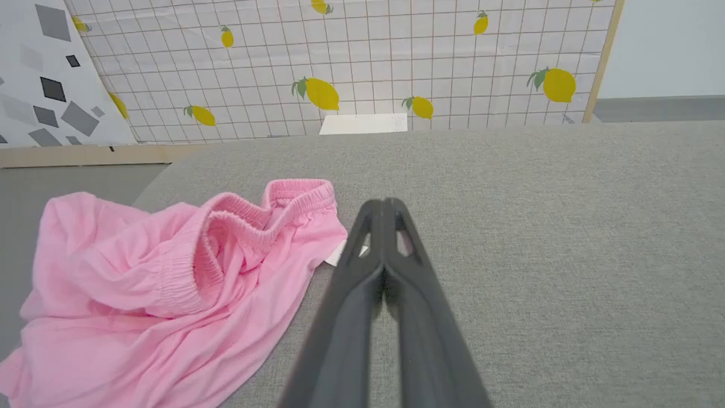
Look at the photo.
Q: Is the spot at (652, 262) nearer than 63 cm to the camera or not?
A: Yes
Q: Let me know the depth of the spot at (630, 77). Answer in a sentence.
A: The distance between the lens and the spot at (630, 77) is 98.2 cm.
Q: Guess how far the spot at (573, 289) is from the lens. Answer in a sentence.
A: The distance from the camera to the spot at (573, 289) is 25.0 cm.
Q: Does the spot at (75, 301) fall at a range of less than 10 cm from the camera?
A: No
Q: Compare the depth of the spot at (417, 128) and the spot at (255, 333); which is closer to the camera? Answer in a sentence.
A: For the spot at (417, 128) versus the spot at (255, 333), closer to the camera is the spot at (255, 333).
